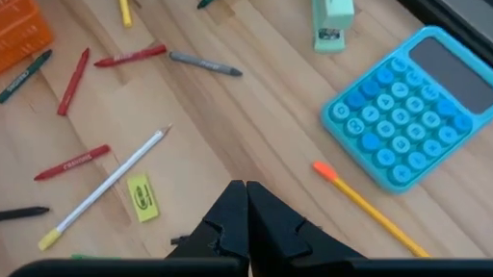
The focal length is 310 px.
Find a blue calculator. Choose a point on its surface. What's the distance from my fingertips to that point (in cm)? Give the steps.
Where the fingertips would meet: pixel (247, 193), depth ≈ 10.9 cm
Blue calculator: pixel (428, 95), depth ≈ 29.9 cm
Ahead = object depth − fingertip depth = 29.9 − 10.9 = 19.0 cm
Right of the fingertips ≈ 19.5 cm
Down from the fingertips ≈ -6.2 cm
Straight-line distance = √(ahead² + right² + down²) = √(19.0² + 19.5² + (-6.2)²) = 27.9 cm
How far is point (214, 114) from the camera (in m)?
0.342
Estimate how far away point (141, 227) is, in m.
0.317
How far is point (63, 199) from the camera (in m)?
0.333
